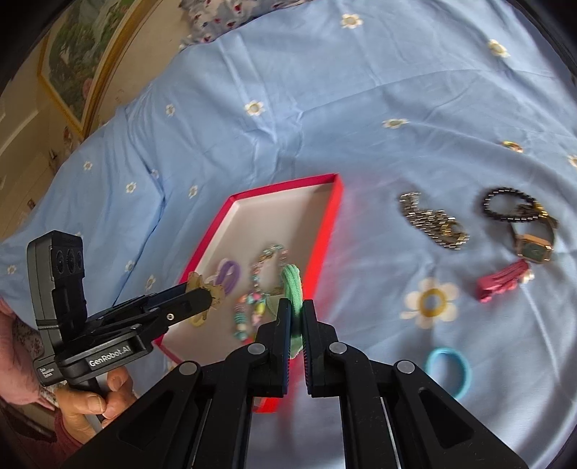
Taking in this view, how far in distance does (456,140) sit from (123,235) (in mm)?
939

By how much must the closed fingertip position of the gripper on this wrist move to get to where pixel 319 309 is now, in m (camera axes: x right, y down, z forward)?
(0.024, 0.022, 0.074)

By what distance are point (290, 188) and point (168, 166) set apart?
606mm

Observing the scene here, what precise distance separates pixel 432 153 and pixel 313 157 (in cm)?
20.5

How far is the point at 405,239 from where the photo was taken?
20.0 centimetres

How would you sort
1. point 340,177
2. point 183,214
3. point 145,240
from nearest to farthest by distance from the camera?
point 340,177
point 183,214
point 145,240

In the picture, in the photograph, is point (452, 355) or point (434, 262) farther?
point (434, 262)

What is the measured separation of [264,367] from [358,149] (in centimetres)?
33.4

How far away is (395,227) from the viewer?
0.704ft

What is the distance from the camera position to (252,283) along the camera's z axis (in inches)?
10.73

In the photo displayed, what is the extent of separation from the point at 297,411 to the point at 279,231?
0.225 metres

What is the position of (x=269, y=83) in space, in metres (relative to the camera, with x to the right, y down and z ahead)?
(-0.057, -0.394, 0.426)

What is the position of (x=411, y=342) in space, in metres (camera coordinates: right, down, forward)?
(0.089, 0.071, 0.140)

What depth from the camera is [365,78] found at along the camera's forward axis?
34.3 cm

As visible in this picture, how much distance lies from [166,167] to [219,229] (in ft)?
1.767

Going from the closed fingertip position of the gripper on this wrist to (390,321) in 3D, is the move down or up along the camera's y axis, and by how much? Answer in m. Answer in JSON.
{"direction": "down", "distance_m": 0.023}

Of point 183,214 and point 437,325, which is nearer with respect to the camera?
point 437,325

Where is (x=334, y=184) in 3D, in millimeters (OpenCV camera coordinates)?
(52, -79, 268)

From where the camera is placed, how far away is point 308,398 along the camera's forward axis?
0.151 meters

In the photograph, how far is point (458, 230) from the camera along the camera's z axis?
0.555 ft

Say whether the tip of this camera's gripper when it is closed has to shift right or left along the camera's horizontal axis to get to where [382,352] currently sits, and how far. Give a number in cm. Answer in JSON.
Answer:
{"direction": "right", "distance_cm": 6.7}

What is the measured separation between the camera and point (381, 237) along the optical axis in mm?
217

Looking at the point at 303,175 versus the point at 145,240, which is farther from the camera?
the point at 145,240

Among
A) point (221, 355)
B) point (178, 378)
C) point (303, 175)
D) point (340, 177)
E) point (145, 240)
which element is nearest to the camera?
point (178, 378)

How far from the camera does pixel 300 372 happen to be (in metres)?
0.170

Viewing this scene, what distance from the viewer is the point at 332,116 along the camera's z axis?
0.402 m

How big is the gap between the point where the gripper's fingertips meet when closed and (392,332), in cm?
8.6
